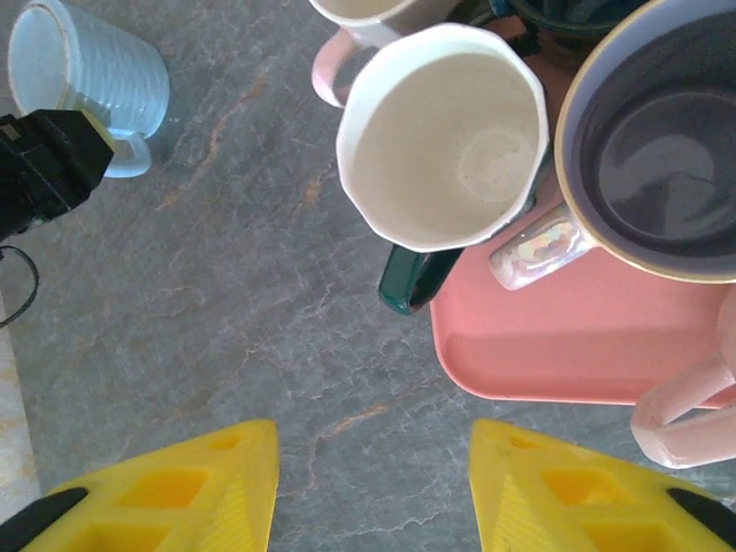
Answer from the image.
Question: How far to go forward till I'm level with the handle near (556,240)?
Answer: 8.1 cm

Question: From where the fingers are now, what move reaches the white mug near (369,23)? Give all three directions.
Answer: 0.2 cm to the left, 8.4 cm up and 14.5 cm forward

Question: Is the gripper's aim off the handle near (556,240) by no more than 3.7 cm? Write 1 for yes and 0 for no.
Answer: 0

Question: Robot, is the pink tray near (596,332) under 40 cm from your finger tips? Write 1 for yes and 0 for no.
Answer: 1

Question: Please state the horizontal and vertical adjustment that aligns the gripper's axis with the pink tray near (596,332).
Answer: 12.5 cm to the right and 6.8 cm down

